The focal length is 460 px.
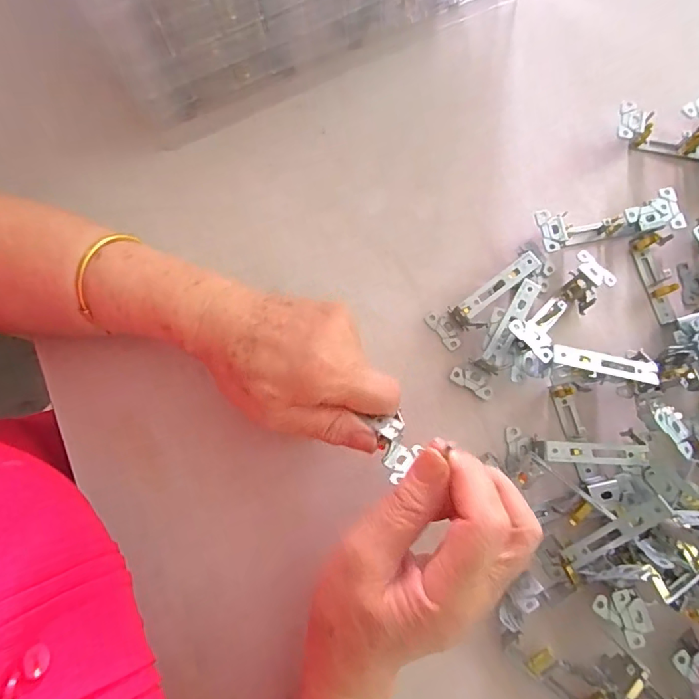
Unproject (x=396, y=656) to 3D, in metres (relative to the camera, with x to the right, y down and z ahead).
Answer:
(0.022, 0.145, 0.221)

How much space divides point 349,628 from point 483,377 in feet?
0.613

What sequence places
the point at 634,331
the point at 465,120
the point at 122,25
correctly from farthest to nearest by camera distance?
1. the point at 465,120
2. the point at 634,331
3. the point at 122,25

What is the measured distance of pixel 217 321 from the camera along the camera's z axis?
275 mm

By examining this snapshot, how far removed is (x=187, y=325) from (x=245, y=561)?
16.8 centimetres

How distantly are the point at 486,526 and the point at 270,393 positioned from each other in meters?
0.129

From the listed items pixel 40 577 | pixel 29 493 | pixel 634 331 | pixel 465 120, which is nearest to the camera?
pixel 40 577

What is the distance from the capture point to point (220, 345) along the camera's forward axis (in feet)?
0.889

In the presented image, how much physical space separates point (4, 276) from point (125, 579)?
0.198 m

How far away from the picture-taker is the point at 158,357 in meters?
0.339

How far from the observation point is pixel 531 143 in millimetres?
381

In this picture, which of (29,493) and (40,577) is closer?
(40,577)

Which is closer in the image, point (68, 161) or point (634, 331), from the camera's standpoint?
point (634, 331)

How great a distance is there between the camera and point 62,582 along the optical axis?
215 millimetres

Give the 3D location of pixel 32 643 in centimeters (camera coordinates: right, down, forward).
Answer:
(-13.4, 12.4, 19.7)

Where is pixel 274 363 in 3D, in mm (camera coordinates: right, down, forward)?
(-42, 8, 256)

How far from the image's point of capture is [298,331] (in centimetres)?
26.5

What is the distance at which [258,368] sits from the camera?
0.258 metres

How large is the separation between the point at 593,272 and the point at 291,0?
0.287m

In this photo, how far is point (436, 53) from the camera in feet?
1.302

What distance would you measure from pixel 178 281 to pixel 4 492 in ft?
0.461

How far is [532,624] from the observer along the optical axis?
0.303m

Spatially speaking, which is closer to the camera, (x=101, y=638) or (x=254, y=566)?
(x=101, y=638)
